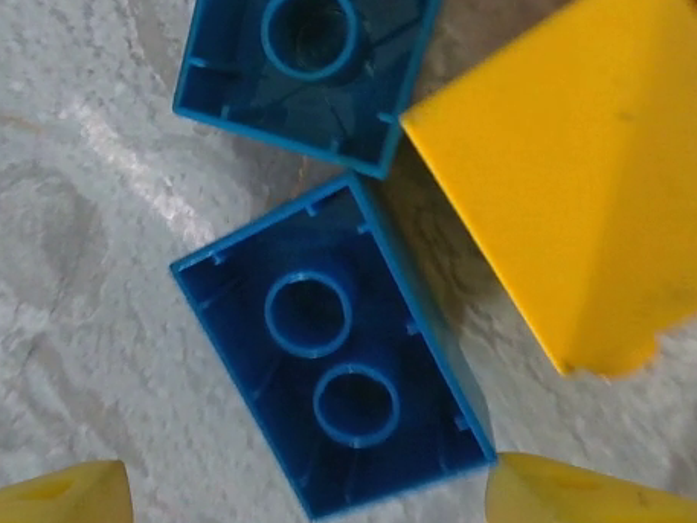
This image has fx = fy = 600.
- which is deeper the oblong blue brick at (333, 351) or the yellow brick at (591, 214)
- the oblong blue brick
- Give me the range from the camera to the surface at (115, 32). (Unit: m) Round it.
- 0.10 metres
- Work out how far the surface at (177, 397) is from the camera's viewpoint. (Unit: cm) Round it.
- 12 centimetres
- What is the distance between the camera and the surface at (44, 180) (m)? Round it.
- 0.11 metres
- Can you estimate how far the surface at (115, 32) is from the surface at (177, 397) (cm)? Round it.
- 7 centimetres
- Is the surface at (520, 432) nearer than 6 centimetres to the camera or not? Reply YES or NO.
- NO
